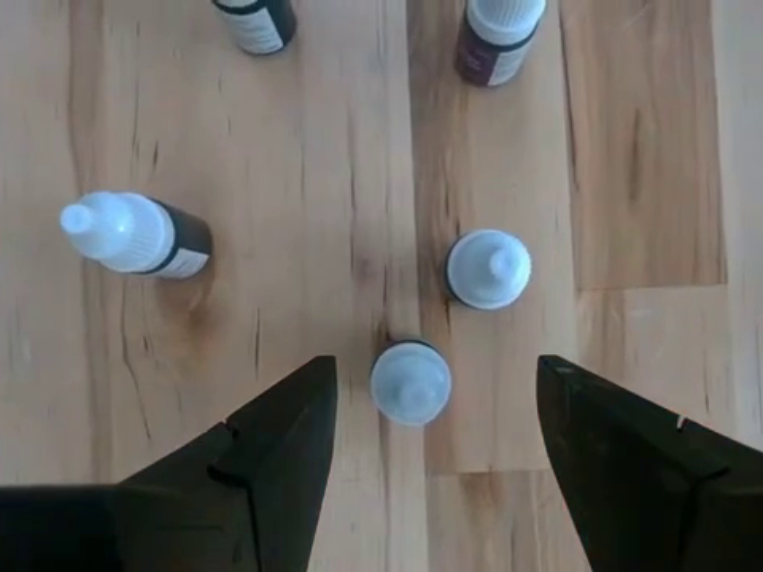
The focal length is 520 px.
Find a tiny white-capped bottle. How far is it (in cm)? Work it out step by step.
Position in the image: (127, 231)
Opposite edges: (131, 272), (140, 194)
Size in the image = sqrt((140 - 131)**2 + (272 - 194)**2) = 79 px
True size ~ 1.7 cm
Depth = focal length * true size / size in the image = 520 * 1.7 / 79 = 11.2 cm
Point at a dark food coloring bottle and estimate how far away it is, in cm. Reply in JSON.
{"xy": [503, 45], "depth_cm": 12.2}
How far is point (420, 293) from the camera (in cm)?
14.5
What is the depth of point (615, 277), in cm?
14.6
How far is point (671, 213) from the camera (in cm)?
14.7
